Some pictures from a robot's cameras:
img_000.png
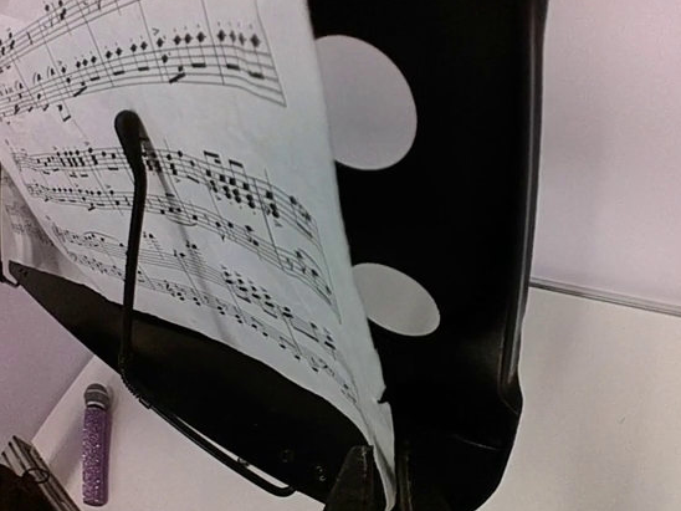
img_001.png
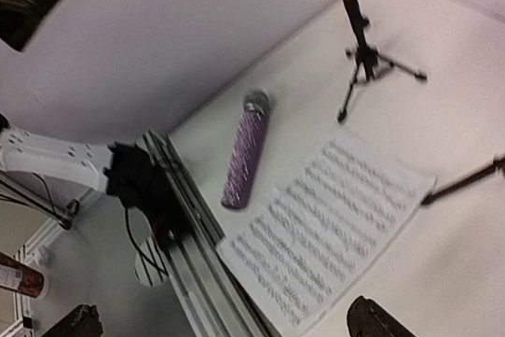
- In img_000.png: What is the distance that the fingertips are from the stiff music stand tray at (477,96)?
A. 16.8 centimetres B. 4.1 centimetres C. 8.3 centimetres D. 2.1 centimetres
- C
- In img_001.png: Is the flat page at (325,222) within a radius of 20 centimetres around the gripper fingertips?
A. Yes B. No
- B
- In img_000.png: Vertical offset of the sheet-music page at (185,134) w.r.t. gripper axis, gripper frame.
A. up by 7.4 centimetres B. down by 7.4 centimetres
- A
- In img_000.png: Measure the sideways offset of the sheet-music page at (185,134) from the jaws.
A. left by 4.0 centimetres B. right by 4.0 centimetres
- A
